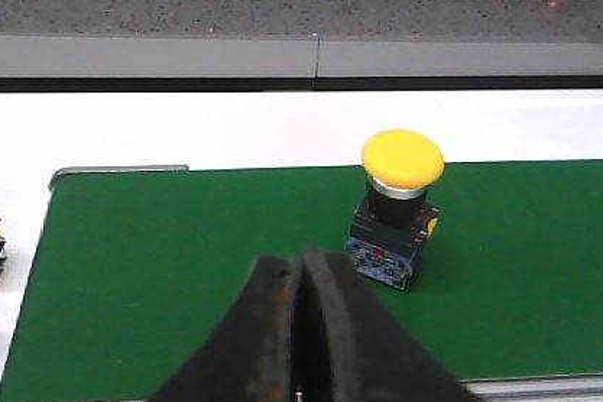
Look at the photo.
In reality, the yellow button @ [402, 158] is 3.6 centimeters wide.
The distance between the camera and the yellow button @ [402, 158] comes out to 31.0 centimeters.
